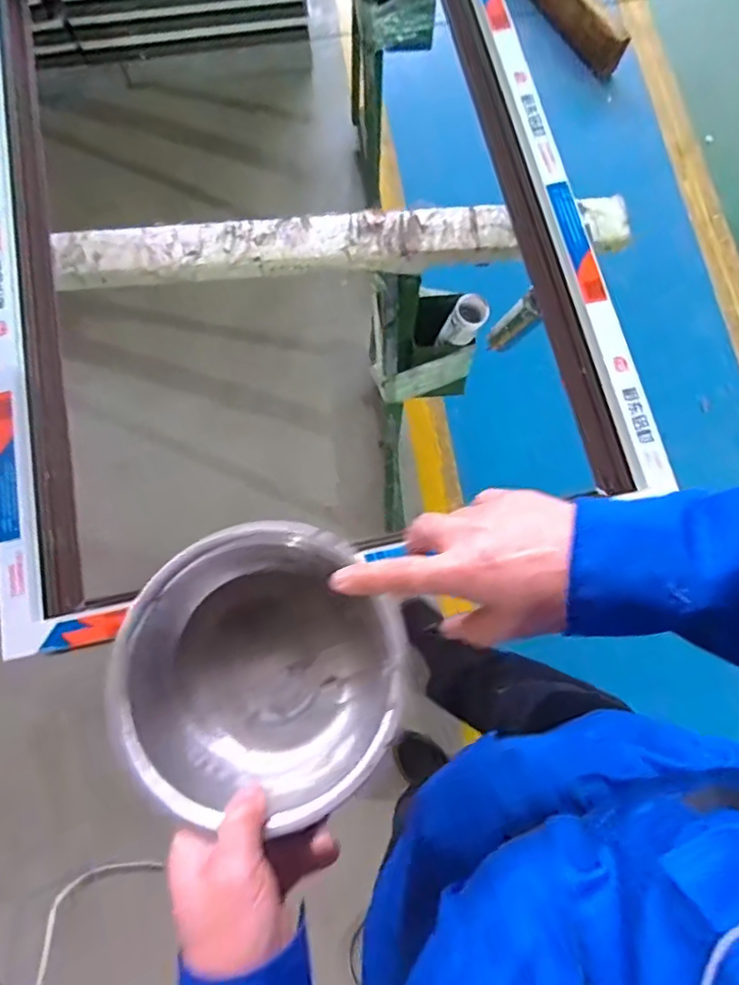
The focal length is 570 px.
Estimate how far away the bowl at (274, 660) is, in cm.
42.6
